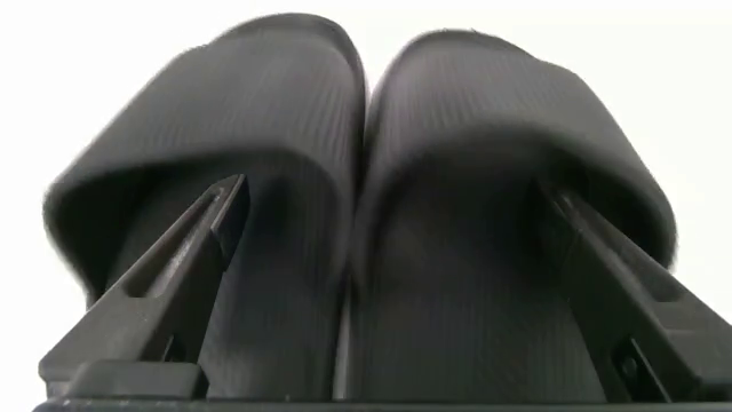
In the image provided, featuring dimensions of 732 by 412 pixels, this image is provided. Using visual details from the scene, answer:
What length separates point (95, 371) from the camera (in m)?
0.059

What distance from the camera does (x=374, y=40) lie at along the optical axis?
226 millimetres
